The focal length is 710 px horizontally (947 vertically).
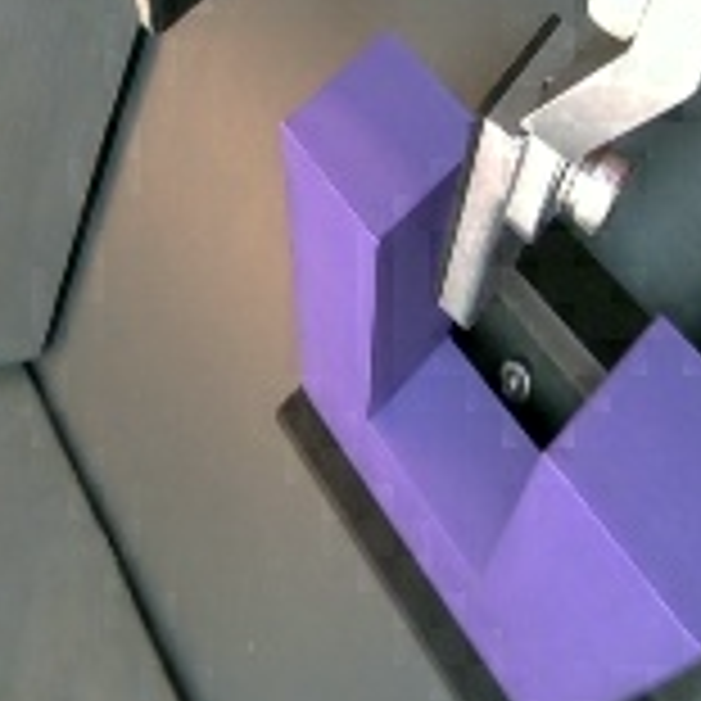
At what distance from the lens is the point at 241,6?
0.876ft

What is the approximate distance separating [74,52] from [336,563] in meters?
0.199

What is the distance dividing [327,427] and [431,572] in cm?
4.6

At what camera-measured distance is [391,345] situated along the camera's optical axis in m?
0.170

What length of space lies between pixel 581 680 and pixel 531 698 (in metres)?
0.036

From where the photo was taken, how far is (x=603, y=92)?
97 mm

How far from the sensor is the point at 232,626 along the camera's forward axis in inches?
12.21

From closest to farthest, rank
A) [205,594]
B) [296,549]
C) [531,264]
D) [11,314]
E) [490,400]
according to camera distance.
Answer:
[531,264], [490,400], [296,549], [205,594], [11,314]

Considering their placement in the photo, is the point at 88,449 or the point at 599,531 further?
the point at 88,449

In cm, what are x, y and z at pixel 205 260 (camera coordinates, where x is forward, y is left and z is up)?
(29.5, 6.2, 2.9)

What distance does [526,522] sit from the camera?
13.7 centimetres

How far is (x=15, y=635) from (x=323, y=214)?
277 millimetres

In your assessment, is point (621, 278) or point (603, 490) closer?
point (603, 490)

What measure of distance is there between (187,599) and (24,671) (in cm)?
8.6

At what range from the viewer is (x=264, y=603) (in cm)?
29.7

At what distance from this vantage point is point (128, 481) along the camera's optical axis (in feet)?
1.130

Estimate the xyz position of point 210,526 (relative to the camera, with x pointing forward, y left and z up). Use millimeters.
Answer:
(312, 62, -58)

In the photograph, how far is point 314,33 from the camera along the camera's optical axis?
0.818ft

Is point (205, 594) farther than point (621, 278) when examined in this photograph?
Yes

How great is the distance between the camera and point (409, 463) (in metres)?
0.186

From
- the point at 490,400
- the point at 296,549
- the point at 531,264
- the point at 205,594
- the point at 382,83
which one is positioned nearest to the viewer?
the point at 382,83

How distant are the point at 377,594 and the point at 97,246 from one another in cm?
18.8

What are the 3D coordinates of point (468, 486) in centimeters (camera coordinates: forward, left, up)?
(18.5, -2.9, -2.5)
